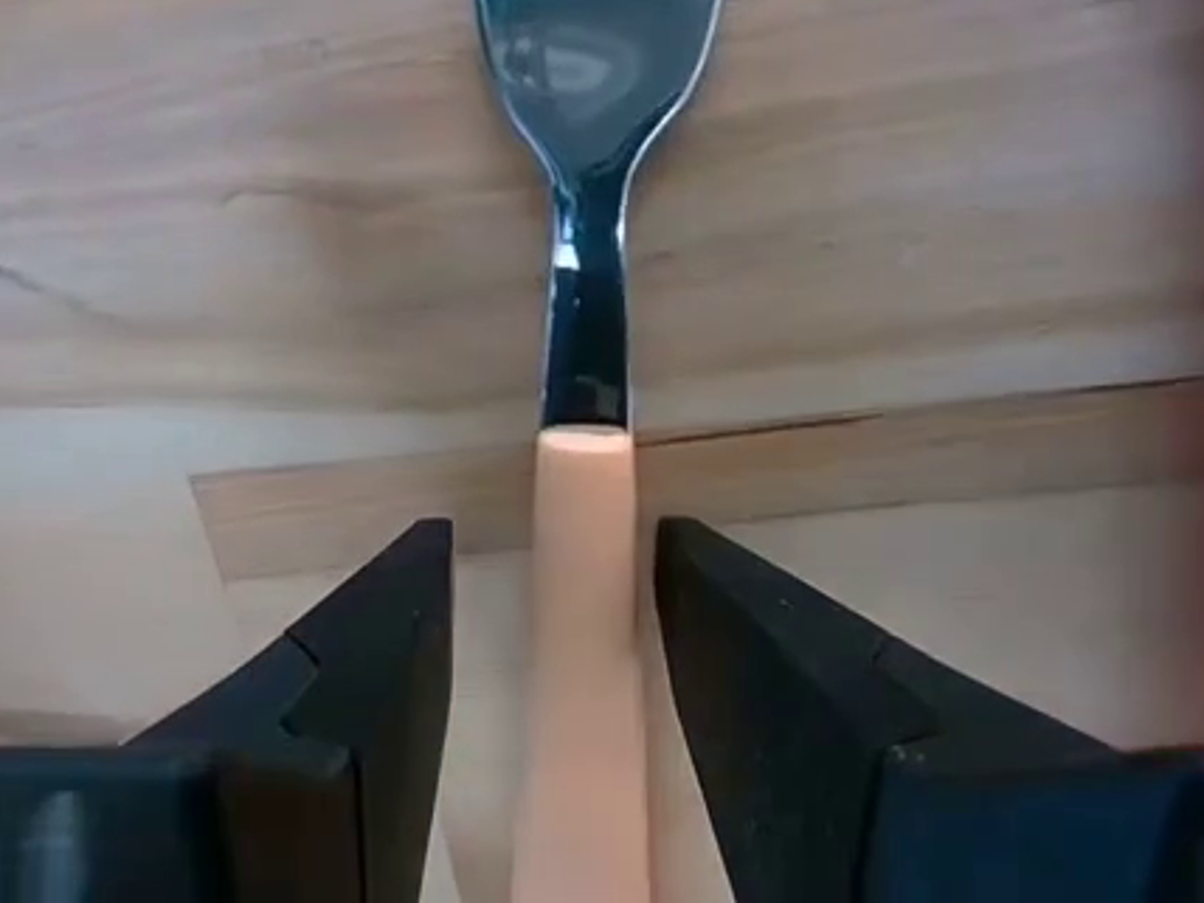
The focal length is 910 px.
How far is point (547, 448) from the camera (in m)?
0.101
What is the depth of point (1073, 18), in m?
0.083
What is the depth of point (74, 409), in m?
0.123
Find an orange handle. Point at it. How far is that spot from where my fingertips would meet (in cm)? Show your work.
Where the fingertips would meet: at (569, 563), depth ≈ 11.0 cm
Orange handle: at (580, 822), depth ≈ 11.9 cm
Forward = object depth - fingertip depth = 11.9 - 11.0 = 0.9 cm
Right of the fingertips ≈ 0.2 cm
Down from the fingertips ≈ 3.6 cm
Total distance = √(forward² + right² + down²) = √(0.9² + 0.2² + 3.6²) = 3.7 cm
